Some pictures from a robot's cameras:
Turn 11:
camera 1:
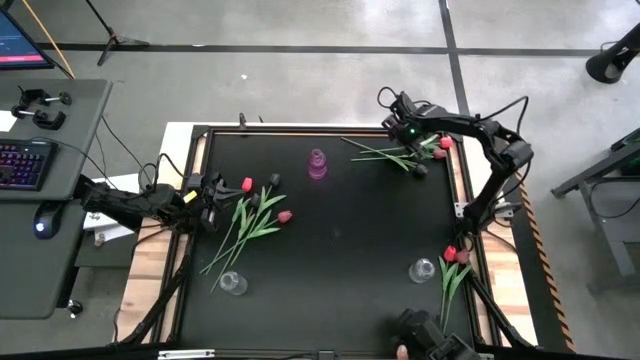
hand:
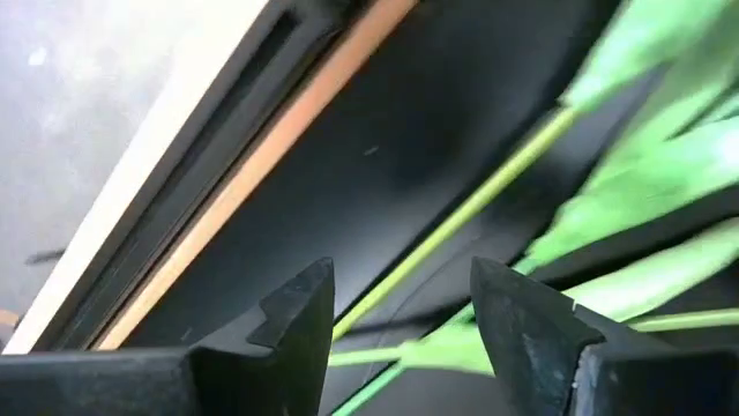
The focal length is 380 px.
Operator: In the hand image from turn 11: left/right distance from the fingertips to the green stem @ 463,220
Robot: 2.0 cm right.
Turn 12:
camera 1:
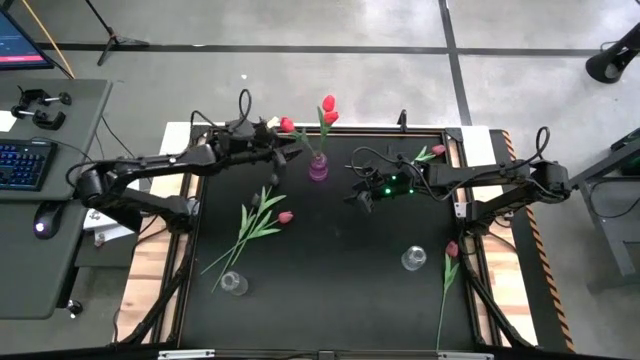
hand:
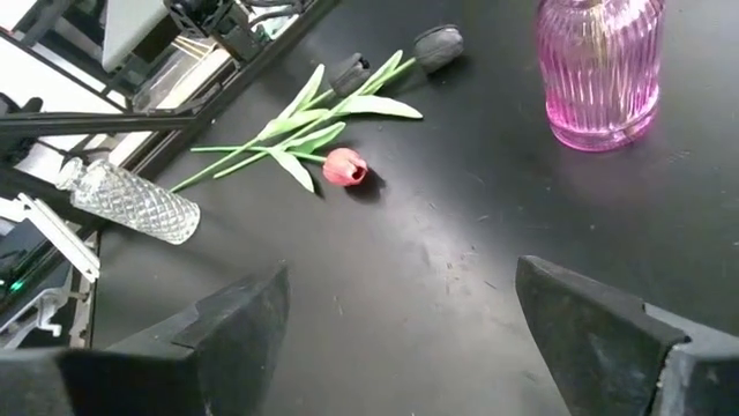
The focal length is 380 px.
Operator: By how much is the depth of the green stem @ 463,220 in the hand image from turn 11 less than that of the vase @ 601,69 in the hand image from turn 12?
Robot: 7.0 cm.
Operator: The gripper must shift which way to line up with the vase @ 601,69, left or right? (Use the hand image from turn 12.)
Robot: Right.
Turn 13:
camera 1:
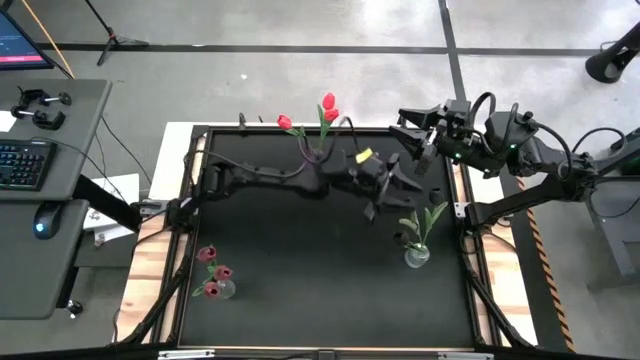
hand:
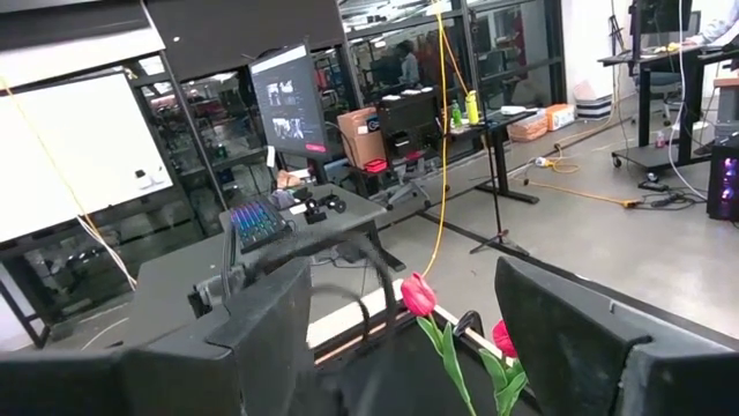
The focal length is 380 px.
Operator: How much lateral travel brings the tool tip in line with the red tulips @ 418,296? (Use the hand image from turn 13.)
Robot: 3.7 cm right.
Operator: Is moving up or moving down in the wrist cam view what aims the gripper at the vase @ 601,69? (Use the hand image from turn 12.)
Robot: Up.
